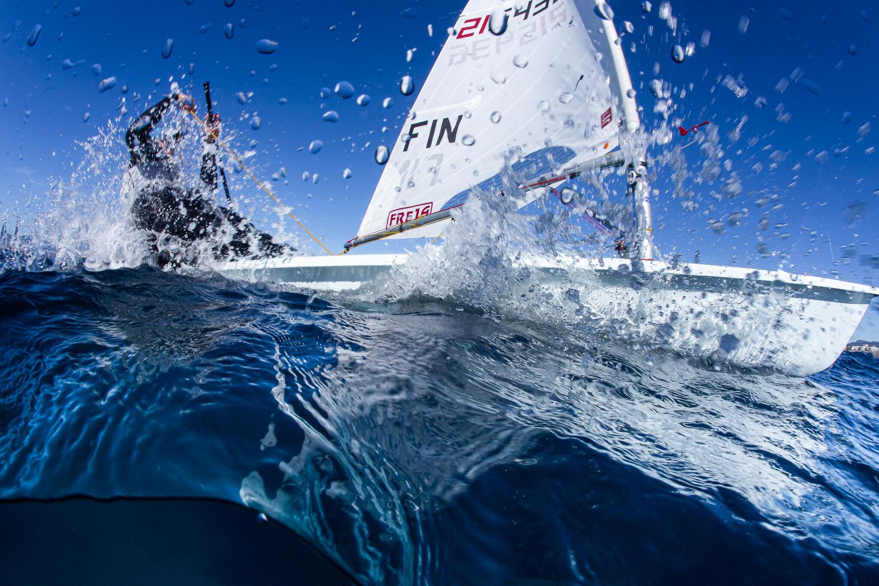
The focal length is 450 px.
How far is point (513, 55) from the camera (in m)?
3.155
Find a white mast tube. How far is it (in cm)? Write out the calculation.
Location: (643, 211)
Endpoints: (641, 162), (647, 259)
Apparent span = √((647 - 641)² + (259 - 162)²) = 97 px
Actual span ≈ 60.3 cm
Distance from the camera = focal length · actual span / apparent span = 450 · 60.3 / 97 = 279.7 cm
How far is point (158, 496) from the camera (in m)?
0.900
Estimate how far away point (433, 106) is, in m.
3.288
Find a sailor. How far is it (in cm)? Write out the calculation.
Location: (183, 203)
Endpoints: (133, 122), (227, 257)
Apparent span = √((227 - 133)² + (257 - 122)²) = 165 px
Actual span ≈ 107.6 cm
Distance from the camera = focal length · actual span / apparent span = 450 · 107.6 / 165 = 293.5 cm
